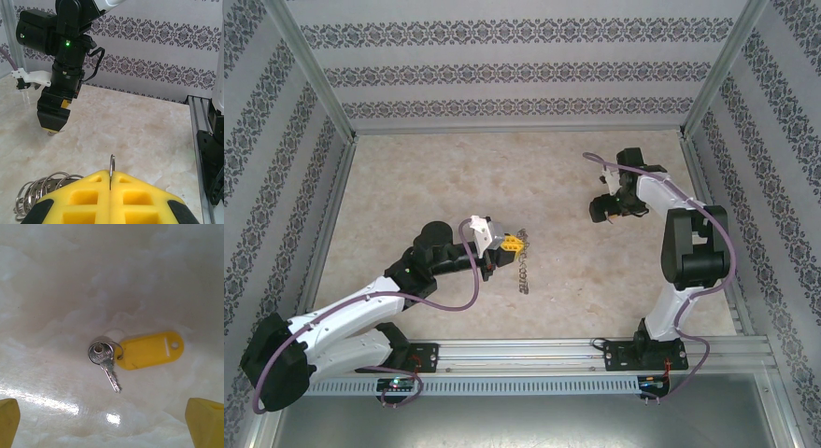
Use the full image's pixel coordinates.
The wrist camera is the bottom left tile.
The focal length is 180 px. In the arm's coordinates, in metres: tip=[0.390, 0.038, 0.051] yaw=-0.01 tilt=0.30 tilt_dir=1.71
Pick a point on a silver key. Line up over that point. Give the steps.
Silver key: at (104, 359)
Going straight down, the gripper lands at: (105, 377)
Error right in the image ~ 0.000 m
Error up in the image ~ 0.014 m
Image right, in the arm's axes = (cos(yaw), sin(yaw)) = (cos(-0.01), sin(-0.01)) = (1.000, -0.010)
Image up, in the arm's axes = (-sin(yaw), cos(yaw)) = (0.010, 1.000)
Move = error right * image right + error up * image up = 0.000 * (1.000, -0.010) + 0.014 * (0.010, 1.000) = (0.000, 0.014) m
New position = tip + move = (0.390, 0.038) + (0.000, 0.014) = (0.390, 0.052) m
Length of the move = sqrt(0.000**2 + 0.014**2) = 0.014 m
Lined up before the move (within 0.02 m)? 0.014 < 0.02, so yes
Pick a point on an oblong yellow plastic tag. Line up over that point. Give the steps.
Oblong yellow plastic tag: at (151, 350)
Going straight down, the gripper lands at: (105, 377)
Error right in the image ~ 0.032 m
Error up in the image ~ 0.021 m
Image right, in the arm's axes = (cos(yaw), sin(yaw)) = (cos(-0.01), sin(-0.01)) = (1.000, -0.010)
Image up, in the arm's axes = (-sin(yaw), cos(yaw)) = (0.010, 1.000)
Move = error right * image right + error up * image up = 0.032 * (1.000, -0.010) + 0.021 * (0.010, 1.000) = (0.032, 0.021) m
New position = tip + move = (0.390, 0.038) + (0.032, 0.021) = (0.422, 0.059) m
Length of the move = sqrt(0.032**2 + 0.021**2) = 0.038 m
Lined up before the move (within 0.02 m)? 0.038 >= 0.02, so no
